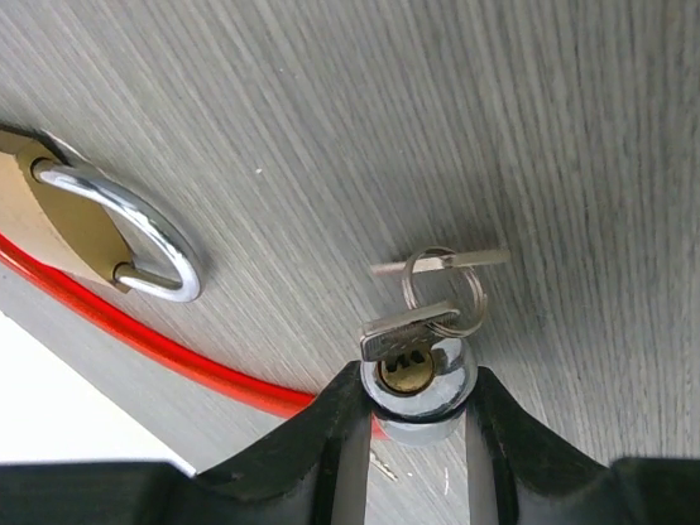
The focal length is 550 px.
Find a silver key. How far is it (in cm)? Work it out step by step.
Location: (397, 335)
Opposite edges: (361, 345), (457, 318)
Size in the image = √((457 - 361)² + (345 - 318)²) = 100 px
True size ≈ 2.3 cm
Depth = focal length · true size / size in the image = 550 · 2.3 / 100 = 12.7 cm
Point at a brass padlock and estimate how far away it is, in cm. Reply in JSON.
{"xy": [52, 221], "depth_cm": 18.0}
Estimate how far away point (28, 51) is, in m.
0.141
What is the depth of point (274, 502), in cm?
5.8
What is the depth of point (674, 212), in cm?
9.1
